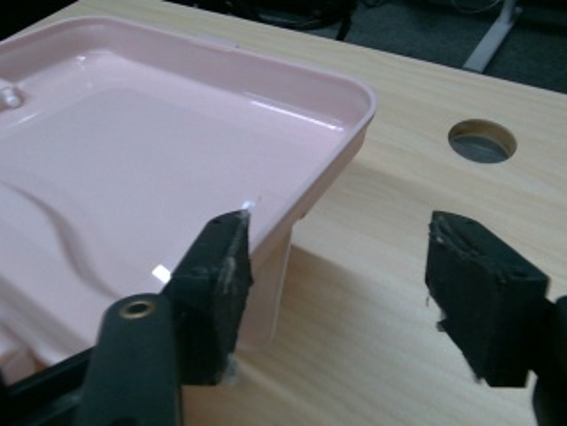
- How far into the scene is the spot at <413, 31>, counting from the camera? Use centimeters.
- Roughly 153.3cm.
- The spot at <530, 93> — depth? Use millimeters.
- About 316mm.
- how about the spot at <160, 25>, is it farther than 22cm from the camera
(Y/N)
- Y
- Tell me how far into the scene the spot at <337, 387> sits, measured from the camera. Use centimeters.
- The spot at <337, 387> sits about 19.6cm away.
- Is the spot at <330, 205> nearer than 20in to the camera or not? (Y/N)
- Y
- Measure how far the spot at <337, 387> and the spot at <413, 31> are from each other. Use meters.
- approx 1.653m
